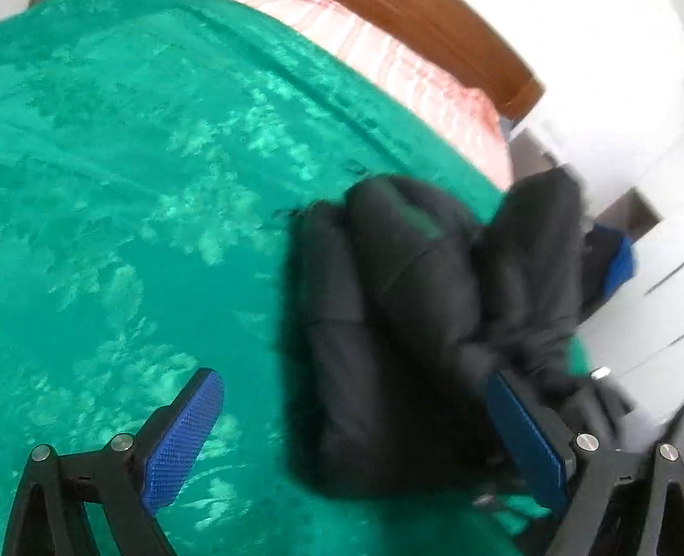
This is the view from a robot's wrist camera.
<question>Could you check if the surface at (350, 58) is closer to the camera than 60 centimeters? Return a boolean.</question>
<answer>False</answer>
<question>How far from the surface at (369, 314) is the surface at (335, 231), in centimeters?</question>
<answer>Close to 8.1 centimeters.</answer>
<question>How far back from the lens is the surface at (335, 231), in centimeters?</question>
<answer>Maybe 28.8 centimeters.</answer>
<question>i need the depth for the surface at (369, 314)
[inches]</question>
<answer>I'd estimate 9.8 inches.</answer>
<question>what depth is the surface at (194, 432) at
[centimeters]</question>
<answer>The depth is 8.6 centimeters.</answer>
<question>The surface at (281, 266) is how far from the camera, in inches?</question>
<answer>About 11.9 inches from the camera.</answer>
